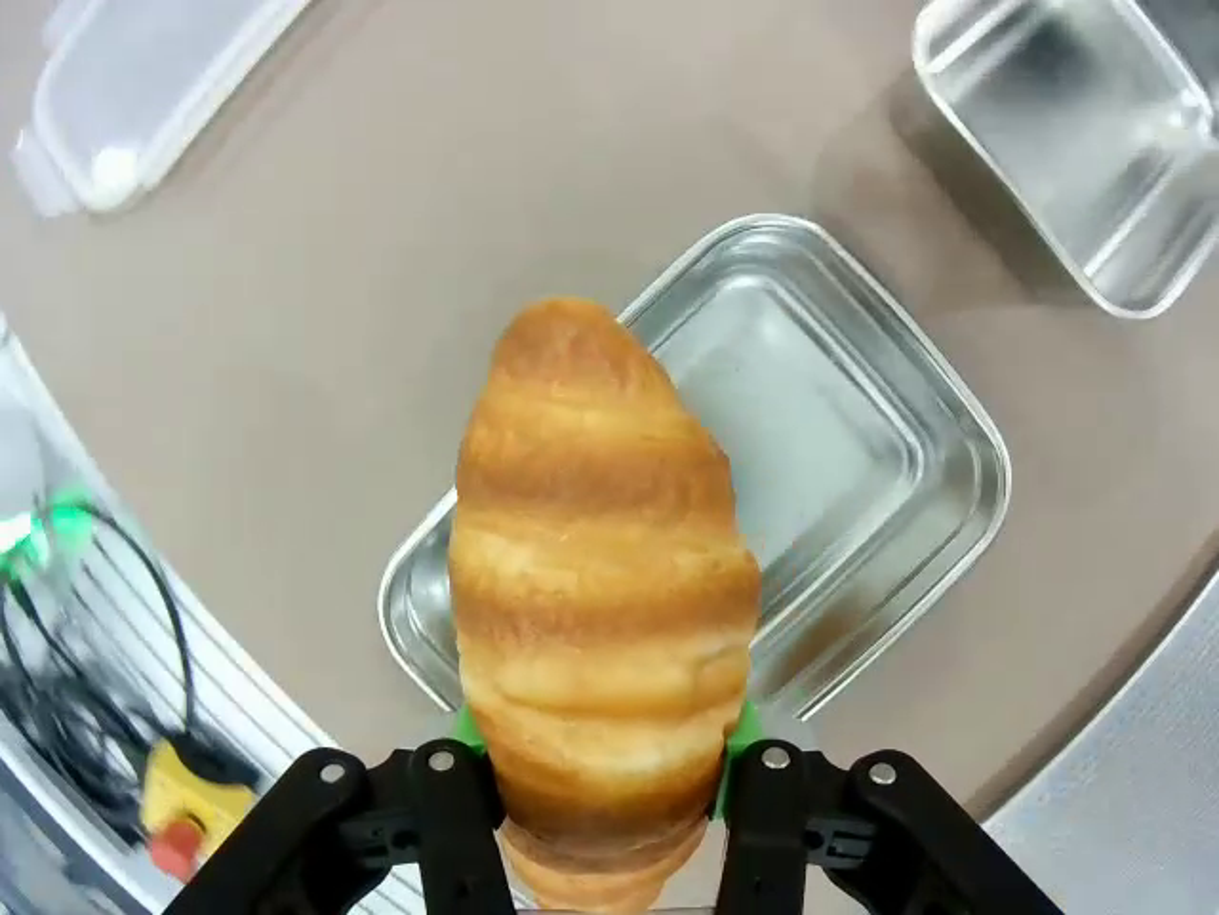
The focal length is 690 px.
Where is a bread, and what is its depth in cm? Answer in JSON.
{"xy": [600, 574], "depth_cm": 9.7}
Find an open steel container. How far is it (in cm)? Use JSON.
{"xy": [839, 408], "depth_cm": 23.8}
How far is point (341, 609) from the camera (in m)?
0.27
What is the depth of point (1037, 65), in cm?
20.8
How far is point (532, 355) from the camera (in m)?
0.10
